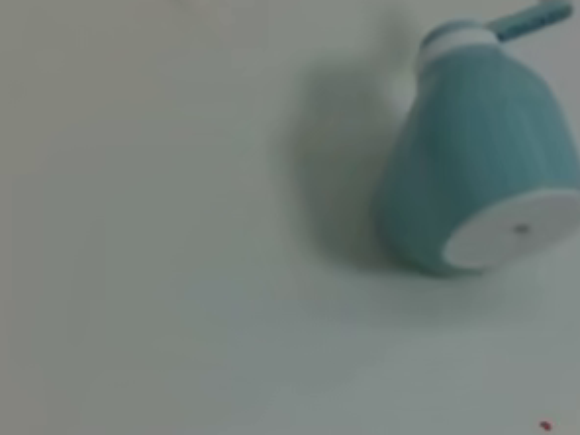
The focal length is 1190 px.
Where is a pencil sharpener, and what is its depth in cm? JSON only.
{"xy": [484, 163], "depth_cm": 39.1}
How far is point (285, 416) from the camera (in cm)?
42.3
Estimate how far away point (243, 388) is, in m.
0.425
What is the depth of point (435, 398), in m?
0.437
